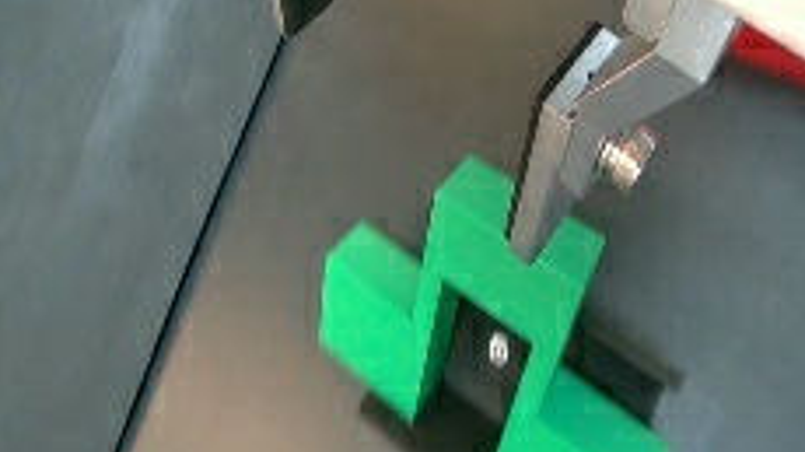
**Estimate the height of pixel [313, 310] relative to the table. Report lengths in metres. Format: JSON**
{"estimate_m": 0.000}

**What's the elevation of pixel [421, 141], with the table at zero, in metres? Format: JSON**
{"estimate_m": 0.000}

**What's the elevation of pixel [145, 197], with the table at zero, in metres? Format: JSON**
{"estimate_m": 0.034}

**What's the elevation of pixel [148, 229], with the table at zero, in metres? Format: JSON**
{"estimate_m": 0.028}

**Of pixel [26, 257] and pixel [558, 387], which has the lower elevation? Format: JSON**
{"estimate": "pixel [558, 387]"}

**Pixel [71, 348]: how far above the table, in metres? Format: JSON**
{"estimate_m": 0.039}

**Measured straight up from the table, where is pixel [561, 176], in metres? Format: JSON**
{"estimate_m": 0.184}

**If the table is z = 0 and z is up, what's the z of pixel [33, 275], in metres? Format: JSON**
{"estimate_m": 0.062}

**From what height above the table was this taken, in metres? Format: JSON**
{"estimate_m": 0.298}

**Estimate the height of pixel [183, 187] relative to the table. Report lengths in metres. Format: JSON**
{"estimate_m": 0.021}

